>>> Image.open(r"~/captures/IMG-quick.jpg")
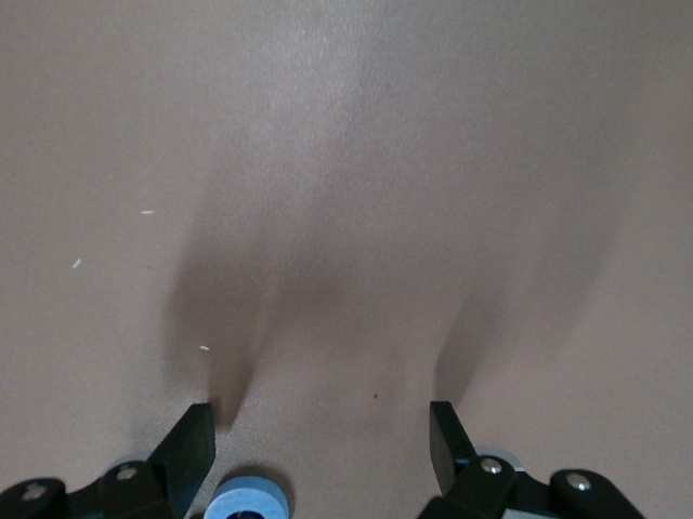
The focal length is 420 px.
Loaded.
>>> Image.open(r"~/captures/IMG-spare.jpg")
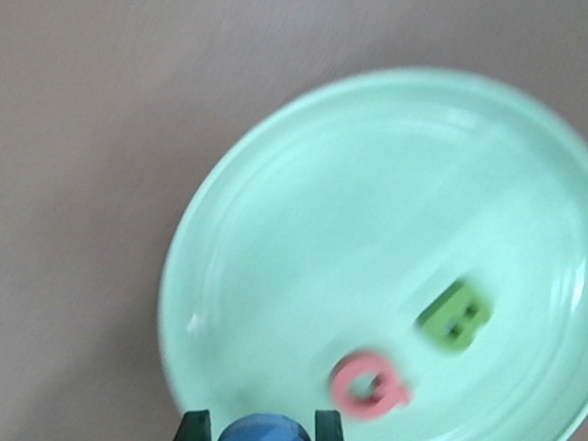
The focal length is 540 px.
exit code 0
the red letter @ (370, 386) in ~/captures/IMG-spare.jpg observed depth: 24.7 cm
